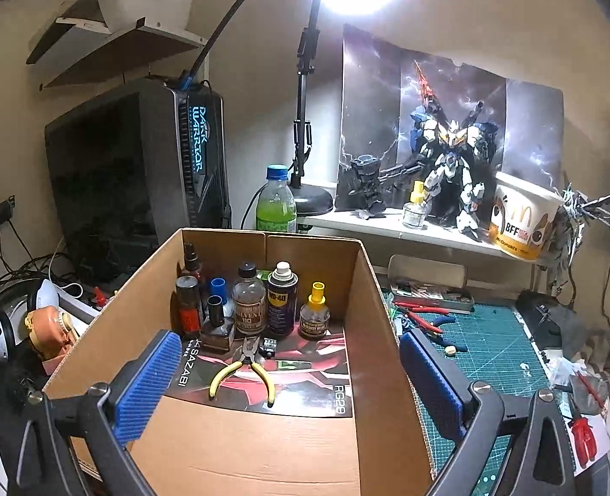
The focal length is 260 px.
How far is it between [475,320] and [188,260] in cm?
55.1

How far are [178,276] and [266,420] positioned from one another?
0.784ft

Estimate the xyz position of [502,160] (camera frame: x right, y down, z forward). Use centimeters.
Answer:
(48.9, -21.9, 48.8)

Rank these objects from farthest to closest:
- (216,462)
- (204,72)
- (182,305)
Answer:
(204,72)
(182,305)
(216,462)

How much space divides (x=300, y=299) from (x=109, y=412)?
364 millimetres

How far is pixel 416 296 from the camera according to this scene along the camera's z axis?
1.605 feet

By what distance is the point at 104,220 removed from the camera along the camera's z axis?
1.532 ft

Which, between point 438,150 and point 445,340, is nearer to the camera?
point 445,340

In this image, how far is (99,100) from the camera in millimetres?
334

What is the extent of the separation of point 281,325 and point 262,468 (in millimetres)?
214

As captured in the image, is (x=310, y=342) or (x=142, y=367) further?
(x=310, y=342)

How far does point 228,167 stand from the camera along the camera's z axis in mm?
623

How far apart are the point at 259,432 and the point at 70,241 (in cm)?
71.2

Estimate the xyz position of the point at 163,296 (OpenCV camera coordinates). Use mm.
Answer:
(-190, 65, 317)

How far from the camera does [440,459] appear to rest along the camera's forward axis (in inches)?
8.27

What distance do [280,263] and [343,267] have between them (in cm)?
9.3

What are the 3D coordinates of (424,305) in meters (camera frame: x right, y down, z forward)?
(0.241, 0.114, 0.484)

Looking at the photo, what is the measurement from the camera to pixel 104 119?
352 mm

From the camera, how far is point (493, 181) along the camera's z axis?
432 millimetres

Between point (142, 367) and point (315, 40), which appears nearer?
point (142, 367)

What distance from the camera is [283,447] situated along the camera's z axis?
233 millimetres

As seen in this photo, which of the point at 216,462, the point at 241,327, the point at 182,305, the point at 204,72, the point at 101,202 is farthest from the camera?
the point at 204,72

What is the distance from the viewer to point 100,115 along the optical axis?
13.72 inches
